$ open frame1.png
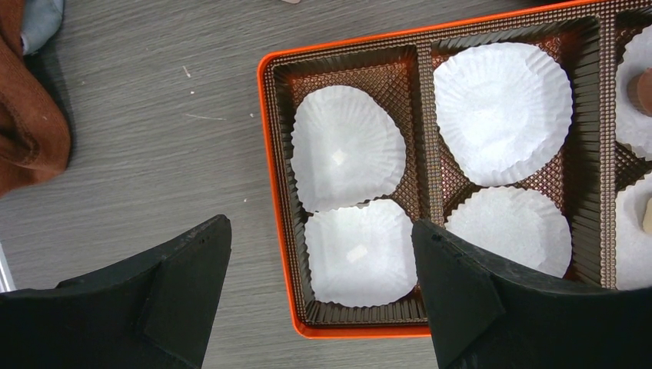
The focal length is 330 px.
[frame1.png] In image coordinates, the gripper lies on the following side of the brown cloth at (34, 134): right.
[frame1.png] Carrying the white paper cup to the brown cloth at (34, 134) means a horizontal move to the left in the frame.
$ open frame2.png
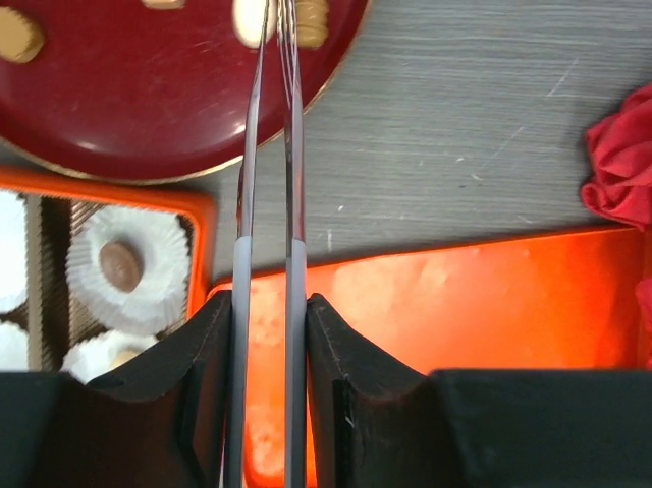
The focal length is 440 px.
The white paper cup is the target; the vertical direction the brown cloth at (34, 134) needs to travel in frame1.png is down.
